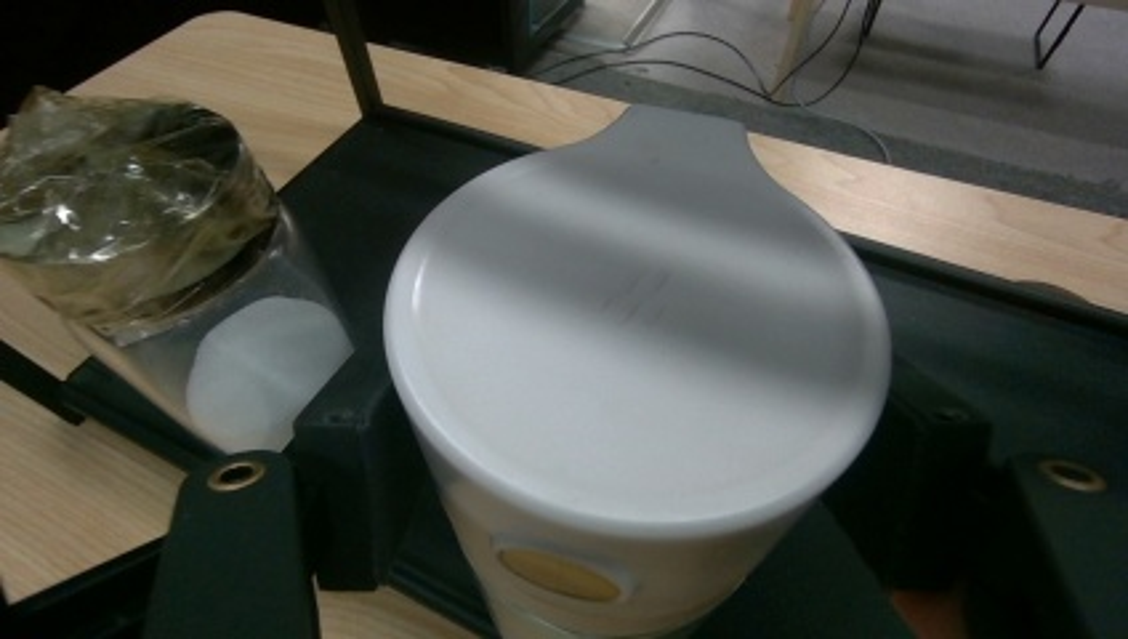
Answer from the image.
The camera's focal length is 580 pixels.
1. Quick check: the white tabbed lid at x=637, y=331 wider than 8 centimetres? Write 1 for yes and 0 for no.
0
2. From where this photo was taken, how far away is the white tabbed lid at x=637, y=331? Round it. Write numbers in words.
five centimetres
